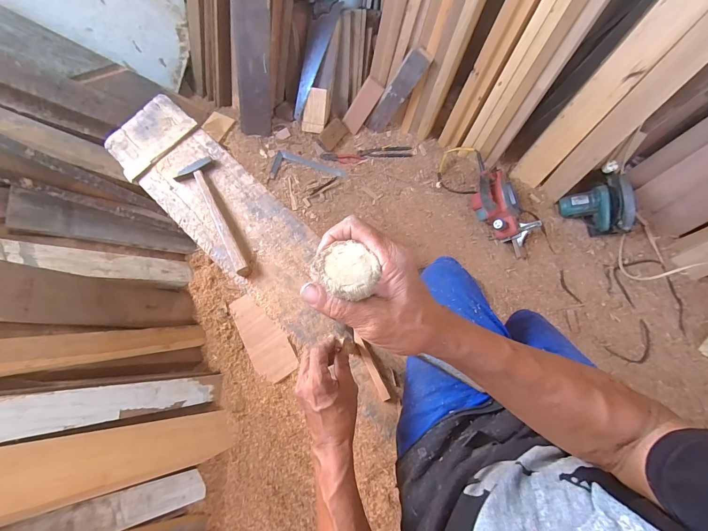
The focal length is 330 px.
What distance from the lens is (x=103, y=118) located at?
102.0 cm

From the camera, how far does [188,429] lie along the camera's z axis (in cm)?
83.2

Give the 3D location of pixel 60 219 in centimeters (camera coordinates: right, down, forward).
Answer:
(-80.2, -12.5, 90.2)

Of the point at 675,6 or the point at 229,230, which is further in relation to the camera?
the point at 675,6

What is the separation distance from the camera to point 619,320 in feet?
3.791

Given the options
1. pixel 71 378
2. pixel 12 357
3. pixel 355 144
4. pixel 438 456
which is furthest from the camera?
pixel 355 144

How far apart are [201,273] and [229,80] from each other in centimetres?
80.4

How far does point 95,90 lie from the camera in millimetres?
995

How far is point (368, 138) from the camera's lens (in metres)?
1.375

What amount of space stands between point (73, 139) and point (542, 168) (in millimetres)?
1518

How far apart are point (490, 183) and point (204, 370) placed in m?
1.146

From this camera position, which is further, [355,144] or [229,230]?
[355,144]

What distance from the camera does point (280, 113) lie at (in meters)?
1.357

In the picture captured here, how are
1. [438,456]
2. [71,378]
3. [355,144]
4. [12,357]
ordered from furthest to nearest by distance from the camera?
[355,144]
[71,378]
[12,357]
[438,456]

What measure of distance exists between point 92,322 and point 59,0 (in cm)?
104.3

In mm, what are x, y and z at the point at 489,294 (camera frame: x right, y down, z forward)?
(502, 107, 1218)

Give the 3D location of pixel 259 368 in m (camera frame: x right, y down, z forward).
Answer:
(-0.295, 0.321, 1.028)

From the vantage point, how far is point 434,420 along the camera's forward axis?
0.459m

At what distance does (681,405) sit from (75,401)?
5.554ft

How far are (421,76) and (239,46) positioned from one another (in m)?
0.639

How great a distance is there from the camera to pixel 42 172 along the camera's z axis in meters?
0.856

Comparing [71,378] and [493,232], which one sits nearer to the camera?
[71,378]

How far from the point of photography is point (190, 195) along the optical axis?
2.344 ft
